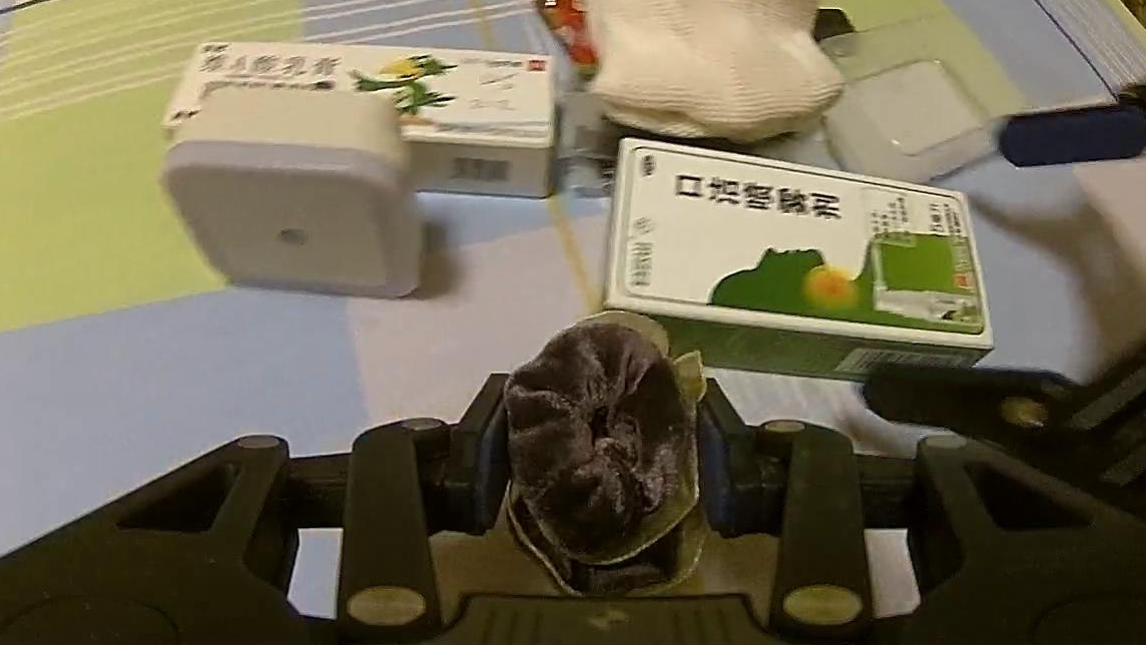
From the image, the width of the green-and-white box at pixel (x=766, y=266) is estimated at 6.0 cm.
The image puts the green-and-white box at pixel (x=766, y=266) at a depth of 19.9 cm.
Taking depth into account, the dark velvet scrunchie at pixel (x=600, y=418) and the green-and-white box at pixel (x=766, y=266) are 8.6 cm apart.
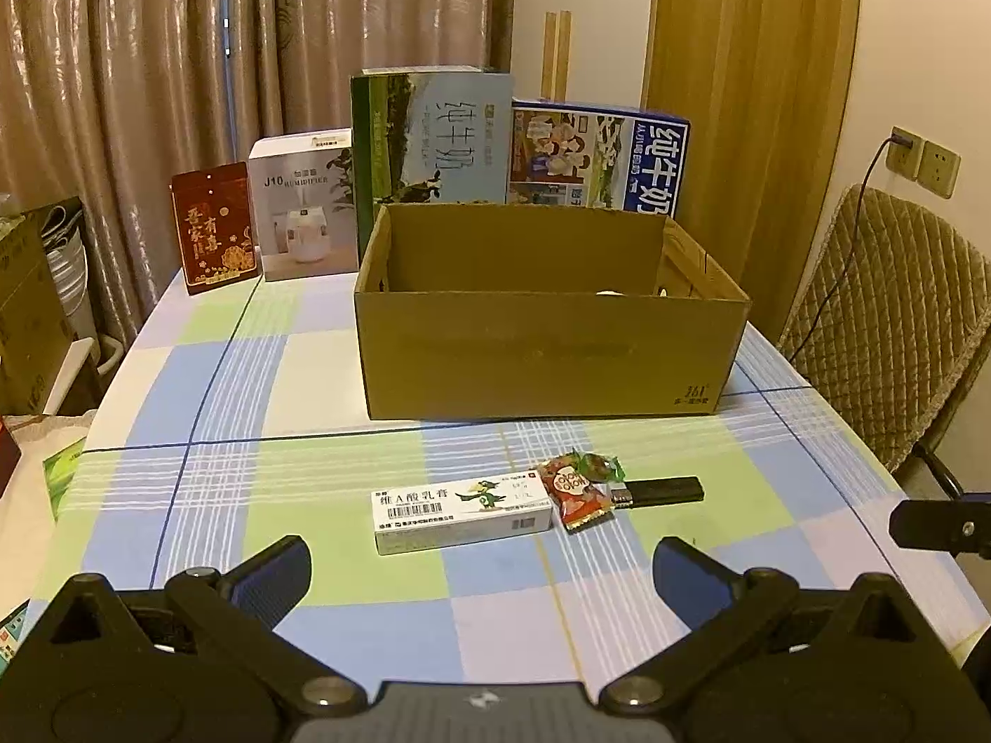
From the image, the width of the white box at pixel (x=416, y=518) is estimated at 4.5 cm.
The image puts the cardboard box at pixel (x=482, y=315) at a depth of 39.9 cm.
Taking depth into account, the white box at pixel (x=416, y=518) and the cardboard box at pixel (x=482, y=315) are 16.1 cm apart.
